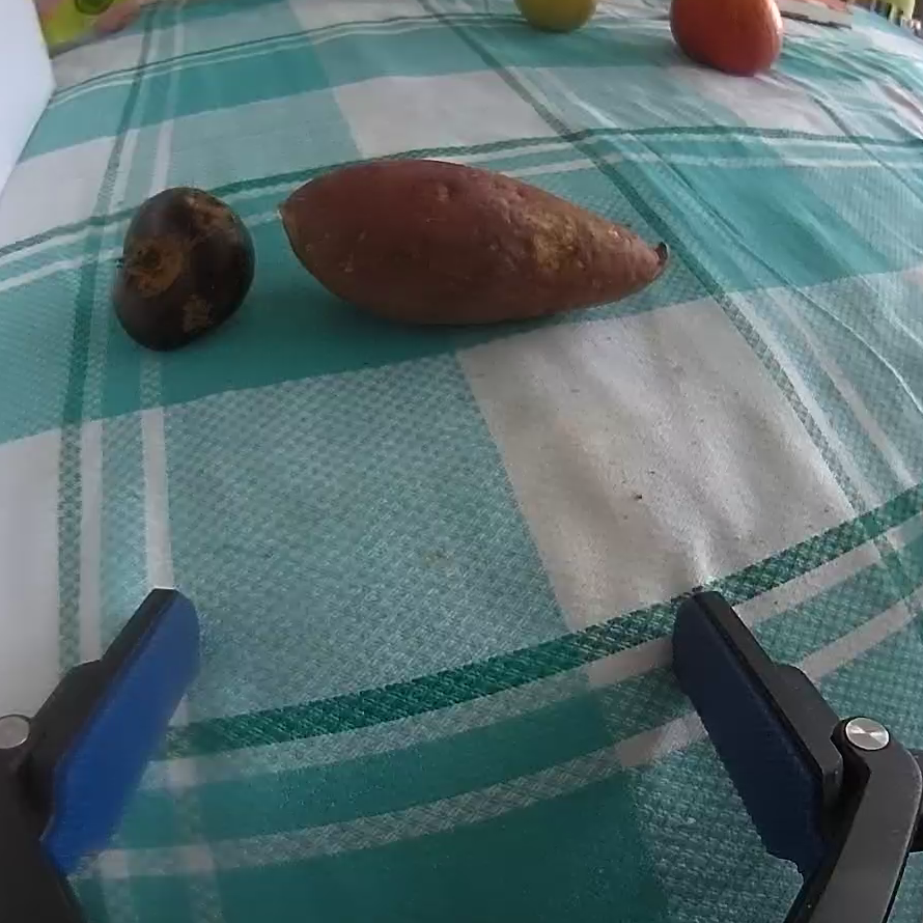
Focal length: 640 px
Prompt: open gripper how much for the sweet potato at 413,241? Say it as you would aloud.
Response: Thirty-seven millimetres

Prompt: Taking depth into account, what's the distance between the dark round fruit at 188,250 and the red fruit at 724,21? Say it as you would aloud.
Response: Three hundred six millimetres

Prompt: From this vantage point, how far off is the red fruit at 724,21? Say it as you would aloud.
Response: Two hundred sixty-nine millimetres

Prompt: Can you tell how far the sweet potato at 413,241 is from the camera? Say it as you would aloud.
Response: One hundred thirty-eight millimetres

